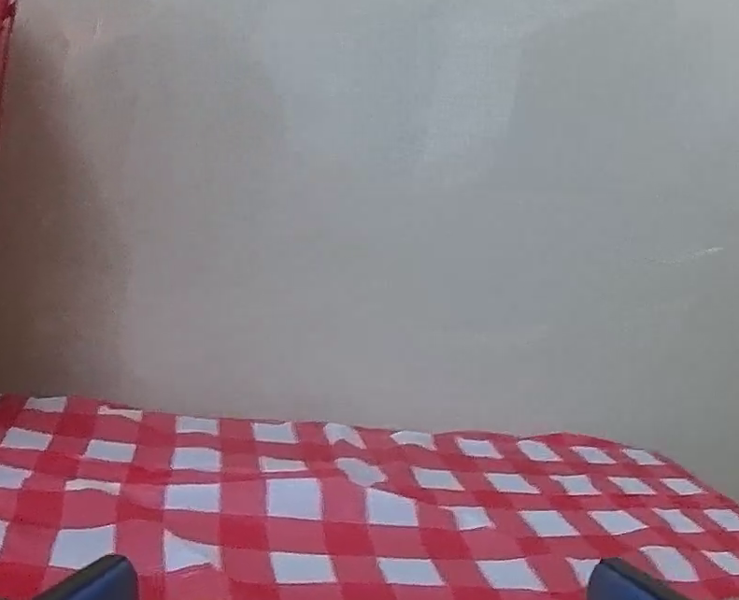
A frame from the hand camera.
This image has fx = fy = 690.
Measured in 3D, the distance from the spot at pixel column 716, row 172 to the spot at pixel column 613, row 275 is 6 inches.
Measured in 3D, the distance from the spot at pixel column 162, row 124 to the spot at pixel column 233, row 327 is 6 inches.
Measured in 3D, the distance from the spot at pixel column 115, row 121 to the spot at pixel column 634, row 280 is 18 inches.
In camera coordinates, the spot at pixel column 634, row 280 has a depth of 24 inches.
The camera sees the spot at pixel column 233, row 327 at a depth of 21 inches.
